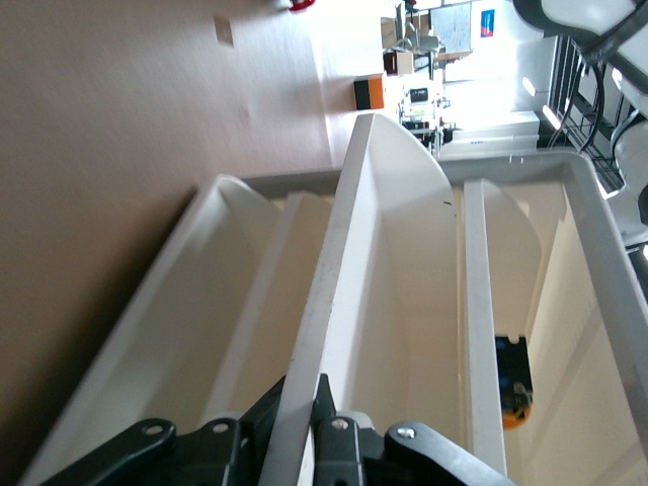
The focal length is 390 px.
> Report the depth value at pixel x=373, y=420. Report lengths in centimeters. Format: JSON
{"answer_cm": 22.5}
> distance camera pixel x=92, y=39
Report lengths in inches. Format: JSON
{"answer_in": 8.9}
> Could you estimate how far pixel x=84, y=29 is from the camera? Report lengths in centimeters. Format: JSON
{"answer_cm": 22.3}
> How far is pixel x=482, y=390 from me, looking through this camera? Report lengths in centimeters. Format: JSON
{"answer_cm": 17.6}
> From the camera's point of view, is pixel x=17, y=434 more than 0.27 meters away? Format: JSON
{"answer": false}
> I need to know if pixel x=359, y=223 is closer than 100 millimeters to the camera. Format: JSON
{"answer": false}
